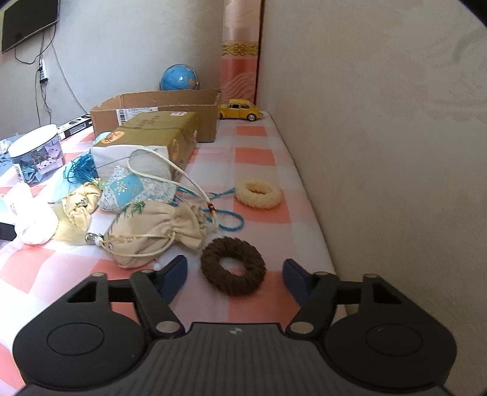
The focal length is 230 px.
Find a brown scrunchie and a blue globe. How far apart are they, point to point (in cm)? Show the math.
Brown scrunchie: at (230, 284), depth ≈ 14.0 cm
Blue globe: at (180, 76), depth ≈ 97.7 cm
Difference in the image plane ≈ 76.8 cm
Depth difference = 97.7 - 14.0 = 83.7 cm
Straight-line distance = √(difference in the image plane² + depth difference²) = √(76.8² + 83.7²) = 113.6 cm
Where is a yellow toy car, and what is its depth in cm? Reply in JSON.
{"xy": [237, 107], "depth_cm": 46.4}
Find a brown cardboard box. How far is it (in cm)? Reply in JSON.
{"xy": [115, 110], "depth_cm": 31.1}
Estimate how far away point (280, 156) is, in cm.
32.7
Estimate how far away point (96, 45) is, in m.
0.93
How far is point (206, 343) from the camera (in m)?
0.05
